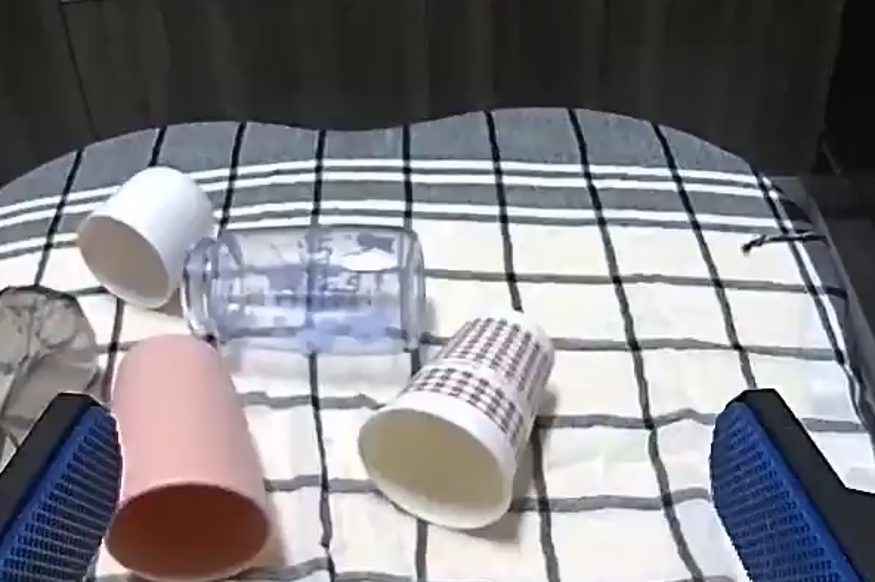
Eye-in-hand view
<question>Locate a white cup with one point.</question>
<answer>(147,235)</answer>
<question>What would a ruler say the patterned paper cup seen at (461,420) is, lengthwise?</question>
<answer>I'd put the patterned paper cup seen at (461,420) at 11 cm.</answer>
